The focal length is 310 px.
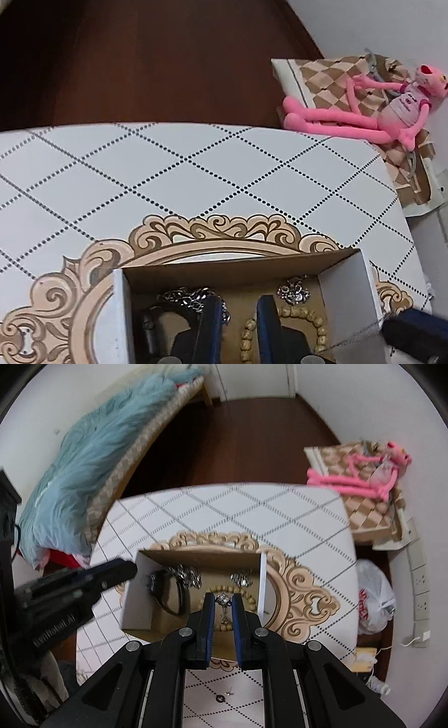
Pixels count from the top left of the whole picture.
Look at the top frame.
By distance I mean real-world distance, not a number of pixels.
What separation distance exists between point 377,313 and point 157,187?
213 mm

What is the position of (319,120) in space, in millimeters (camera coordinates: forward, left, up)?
(709, -226, 152)

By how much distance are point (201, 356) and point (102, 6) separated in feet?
4.943

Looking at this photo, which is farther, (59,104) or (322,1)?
(322,1)

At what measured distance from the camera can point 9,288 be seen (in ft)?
0.655

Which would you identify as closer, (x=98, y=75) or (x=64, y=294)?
(x=64, y=294)

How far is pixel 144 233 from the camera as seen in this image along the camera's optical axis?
25.3cm

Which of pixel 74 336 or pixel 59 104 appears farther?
pixel 59 104

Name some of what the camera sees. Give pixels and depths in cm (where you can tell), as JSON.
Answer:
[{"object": "patterned table", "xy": [33, 194], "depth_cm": 24.7}, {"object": "beaded bracelet", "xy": [247, 342]}, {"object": "open cardboard box", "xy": [350, 290], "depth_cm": 21.8}, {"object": "pink plush toy", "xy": [375, 108], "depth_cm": 77.5}]

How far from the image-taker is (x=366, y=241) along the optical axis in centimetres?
30.1

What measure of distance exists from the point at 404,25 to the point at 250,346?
941mm

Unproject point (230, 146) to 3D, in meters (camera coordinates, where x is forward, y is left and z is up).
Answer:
(0.321, -0.006, 0.036)

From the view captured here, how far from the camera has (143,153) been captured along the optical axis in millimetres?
294

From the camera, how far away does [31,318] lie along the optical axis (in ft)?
0.633

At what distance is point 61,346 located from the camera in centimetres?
18.9

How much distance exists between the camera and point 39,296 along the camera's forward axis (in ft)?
0.669

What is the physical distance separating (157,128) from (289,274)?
19.4 cm

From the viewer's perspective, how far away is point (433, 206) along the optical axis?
26.01 inches
